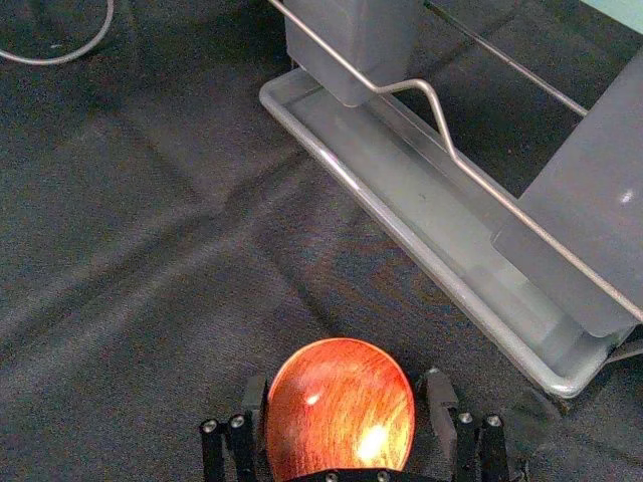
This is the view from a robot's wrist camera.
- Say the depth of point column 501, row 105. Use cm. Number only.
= 28.1
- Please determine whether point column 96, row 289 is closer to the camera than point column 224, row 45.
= Yep
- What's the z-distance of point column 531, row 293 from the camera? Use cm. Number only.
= 20.2
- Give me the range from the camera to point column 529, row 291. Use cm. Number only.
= 20.3
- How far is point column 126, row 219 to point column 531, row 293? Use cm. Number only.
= 22.4
